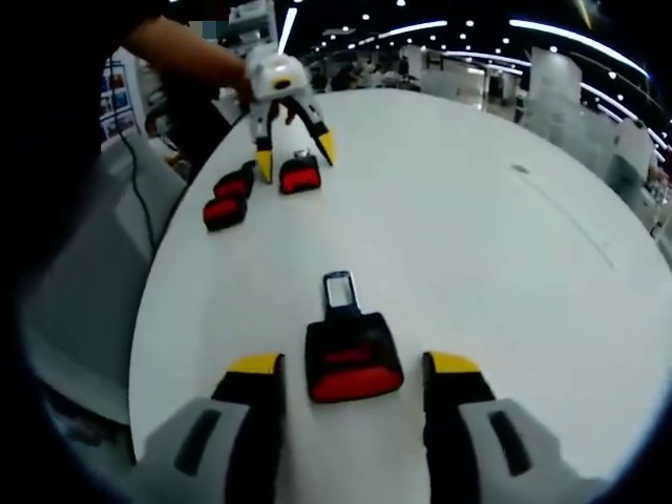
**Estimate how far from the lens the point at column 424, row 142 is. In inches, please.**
The camera is 14.4 in from the point at column 424, row 142.

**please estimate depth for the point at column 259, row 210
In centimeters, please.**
Its depth is about 24.8 cm.

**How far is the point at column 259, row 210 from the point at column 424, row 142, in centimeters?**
~32.6 cm

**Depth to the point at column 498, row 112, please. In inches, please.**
That's 130.4 in.

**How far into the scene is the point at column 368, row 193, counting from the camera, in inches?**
The depth is 9.8 in.

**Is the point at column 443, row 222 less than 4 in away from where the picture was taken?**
nope

